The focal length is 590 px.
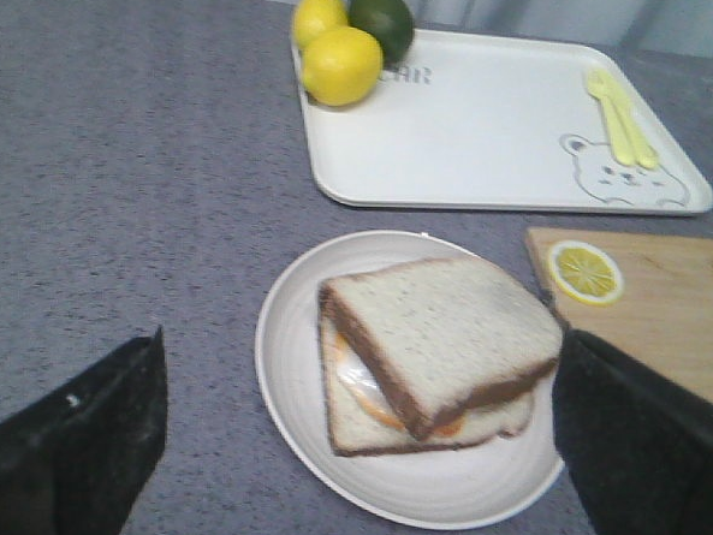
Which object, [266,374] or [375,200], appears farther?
[375,200]

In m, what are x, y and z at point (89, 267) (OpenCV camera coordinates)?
(-0.177, 0.000, 0.394)

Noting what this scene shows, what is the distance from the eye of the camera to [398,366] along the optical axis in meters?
0.333

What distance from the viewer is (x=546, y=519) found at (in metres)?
0.350

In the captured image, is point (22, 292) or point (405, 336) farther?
point (22, 292)

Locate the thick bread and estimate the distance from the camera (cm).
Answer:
(449, 326), 36.3 cm

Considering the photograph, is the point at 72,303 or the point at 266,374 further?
the point at 72,303

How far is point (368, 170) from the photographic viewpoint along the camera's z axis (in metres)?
0.502

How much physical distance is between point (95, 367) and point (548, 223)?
0.468 meters

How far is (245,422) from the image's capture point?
0.351 m

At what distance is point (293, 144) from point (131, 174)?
0.135 meters

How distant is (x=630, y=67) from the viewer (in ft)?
2.297

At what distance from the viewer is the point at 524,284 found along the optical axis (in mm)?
457

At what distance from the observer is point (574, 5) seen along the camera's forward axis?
724 mm

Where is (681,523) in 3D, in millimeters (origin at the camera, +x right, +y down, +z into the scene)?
(41, 32, 76)

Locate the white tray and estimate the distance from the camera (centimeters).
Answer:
(479, 129), 56.8 centimeters

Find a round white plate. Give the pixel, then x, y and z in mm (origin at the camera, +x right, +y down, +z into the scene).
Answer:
[287, 369], at (-42, 63, 369)

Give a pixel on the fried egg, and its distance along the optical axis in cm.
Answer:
[354, 380], 35.5 cm

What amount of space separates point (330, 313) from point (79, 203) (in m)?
0.206

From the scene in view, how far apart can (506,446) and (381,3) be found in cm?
41.8

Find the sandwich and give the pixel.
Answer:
(435, 352)

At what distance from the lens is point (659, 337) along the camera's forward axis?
1.419 ft
